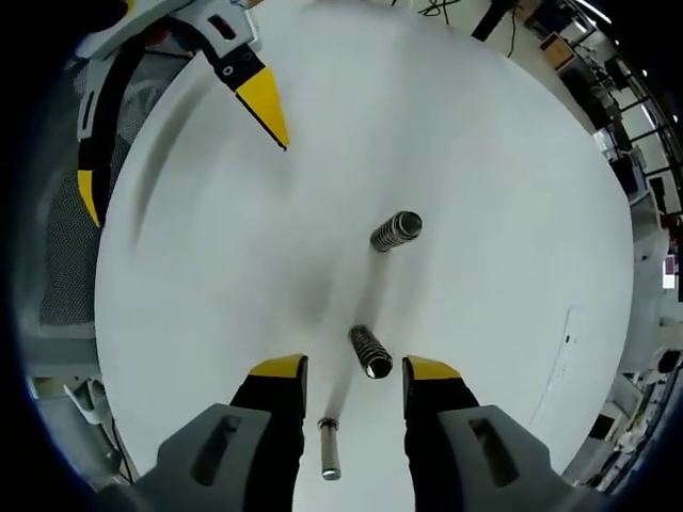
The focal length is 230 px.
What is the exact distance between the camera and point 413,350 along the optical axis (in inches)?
6.24

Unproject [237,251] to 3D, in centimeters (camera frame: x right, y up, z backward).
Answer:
(-8.0, 0.7, -14.7)

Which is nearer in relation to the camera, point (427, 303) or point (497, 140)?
point (427, 303)

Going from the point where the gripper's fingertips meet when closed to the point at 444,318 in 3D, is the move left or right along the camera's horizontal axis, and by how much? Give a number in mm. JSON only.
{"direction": "right", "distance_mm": 70}

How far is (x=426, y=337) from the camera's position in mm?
160

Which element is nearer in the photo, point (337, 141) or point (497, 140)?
point (337, 141)

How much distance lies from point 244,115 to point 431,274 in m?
0.21

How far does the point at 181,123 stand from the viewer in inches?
5.64

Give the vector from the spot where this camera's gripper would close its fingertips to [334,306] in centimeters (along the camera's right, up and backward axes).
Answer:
(-1.5, 3.0, -2.8)

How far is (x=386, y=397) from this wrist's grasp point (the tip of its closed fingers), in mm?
59

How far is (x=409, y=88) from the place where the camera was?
173mm

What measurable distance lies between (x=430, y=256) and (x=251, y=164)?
15.4cm

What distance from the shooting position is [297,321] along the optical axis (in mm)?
149

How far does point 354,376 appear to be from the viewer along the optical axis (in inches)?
5.99

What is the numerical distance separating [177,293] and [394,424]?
20.7 centimetres

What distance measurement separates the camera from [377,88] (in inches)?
6.62

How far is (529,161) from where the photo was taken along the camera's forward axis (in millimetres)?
189

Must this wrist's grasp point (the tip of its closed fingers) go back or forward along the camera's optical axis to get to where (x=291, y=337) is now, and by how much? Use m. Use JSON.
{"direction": "forward", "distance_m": 0.023}

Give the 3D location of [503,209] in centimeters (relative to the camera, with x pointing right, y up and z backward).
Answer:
(14.6, 4.9, -17.7)

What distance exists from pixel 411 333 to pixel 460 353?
0.05 m

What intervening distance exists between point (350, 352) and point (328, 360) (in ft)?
0.06

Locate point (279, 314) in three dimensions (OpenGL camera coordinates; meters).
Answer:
(-0.050, -0.037, -0.148)

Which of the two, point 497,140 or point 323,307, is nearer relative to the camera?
point 323,307

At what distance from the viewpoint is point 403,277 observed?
0.16m

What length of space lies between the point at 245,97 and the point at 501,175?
0.23 meters
